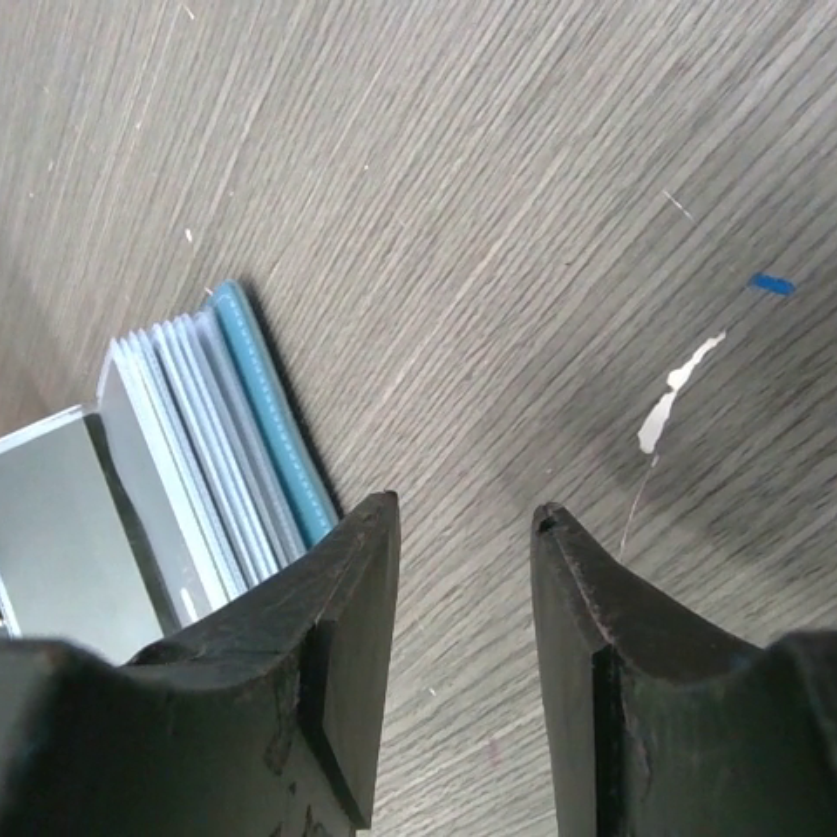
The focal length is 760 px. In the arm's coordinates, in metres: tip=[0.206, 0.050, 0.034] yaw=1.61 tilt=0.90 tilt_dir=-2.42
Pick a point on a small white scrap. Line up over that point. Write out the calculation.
Small white scrap: pixel (653, 426)
Where the gripper would land: (543, 484)
Error right in the image ≈ 0.026 m
Error up in the image ≈ 0.017 m
Image right, in the arm's axes = (cos(yaw), sin(yaw)) = (cos(1.61), sin(1.61)) = (-0.039, 0.999)
Image up, in the arm's axes = (-sin(yaw), cos(yaw)) = (-0.999, -0.039)
Move = error right · image right + error up · image up = 0.026 · (-0.039, 0.999) + 0.017 · (-0.999, -0.039) = (-0.018, 0.025) m
Goal = tip + move = (0.206, 0.050) + (-0.018, 0.025) = (0.188, 0.075) m
Distance to move = √((-0.018)² + 0.025²) = 0.031 m
Lined up before moving (within 0.02 m)? 0.031 ≥ 0.02, so no
